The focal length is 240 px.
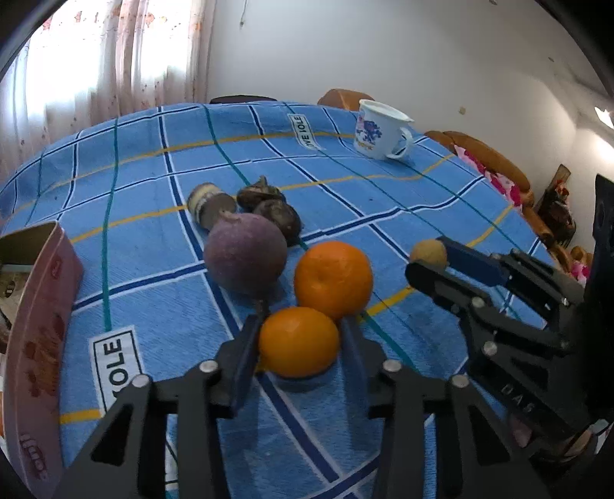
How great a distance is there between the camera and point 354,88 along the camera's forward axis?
186.2 centimetres

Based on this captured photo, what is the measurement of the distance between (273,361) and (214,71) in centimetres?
268.9

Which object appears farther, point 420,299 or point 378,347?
point 420,299

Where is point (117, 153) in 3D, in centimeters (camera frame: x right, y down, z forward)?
(-27.1, -16.2, 24.0)

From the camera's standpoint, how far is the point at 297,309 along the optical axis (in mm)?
110

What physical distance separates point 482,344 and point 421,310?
3.23 inches

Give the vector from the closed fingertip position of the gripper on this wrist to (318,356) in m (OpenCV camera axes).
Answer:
(0.009, 0.007, -0.031)

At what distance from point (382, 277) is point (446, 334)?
6.8 cm

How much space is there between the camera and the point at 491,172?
185.1cm

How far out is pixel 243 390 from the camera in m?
0.078

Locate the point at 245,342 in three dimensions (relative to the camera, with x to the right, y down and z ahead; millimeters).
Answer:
(-23, 34, 93)

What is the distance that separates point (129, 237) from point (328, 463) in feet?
0.695

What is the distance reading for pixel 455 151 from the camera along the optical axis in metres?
1.861

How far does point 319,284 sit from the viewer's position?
123mm

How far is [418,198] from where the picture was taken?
0.960 feet

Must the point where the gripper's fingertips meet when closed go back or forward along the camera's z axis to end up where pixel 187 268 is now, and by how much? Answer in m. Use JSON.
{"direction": "forward", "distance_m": 0.020}

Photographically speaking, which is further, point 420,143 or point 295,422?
point 420,143

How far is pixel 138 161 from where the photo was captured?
0.249 m

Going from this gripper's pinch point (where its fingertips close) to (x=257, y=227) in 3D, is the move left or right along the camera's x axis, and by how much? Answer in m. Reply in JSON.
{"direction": "left", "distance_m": 0.022}

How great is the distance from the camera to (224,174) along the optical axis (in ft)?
0.817

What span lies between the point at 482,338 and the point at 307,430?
0.302 ft

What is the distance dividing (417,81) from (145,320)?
2.856 metres

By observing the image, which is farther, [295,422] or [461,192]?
[461,192]

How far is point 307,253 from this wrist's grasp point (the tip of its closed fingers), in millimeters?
40

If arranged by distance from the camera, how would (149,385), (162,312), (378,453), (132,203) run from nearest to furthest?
(149,385), (378,453), (162,312), (132,203)

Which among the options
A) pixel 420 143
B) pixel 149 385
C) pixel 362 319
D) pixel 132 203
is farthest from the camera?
pixel 420 143

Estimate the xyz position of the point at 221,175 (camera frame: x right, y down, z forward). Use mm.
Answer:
(-91, -101, 247)
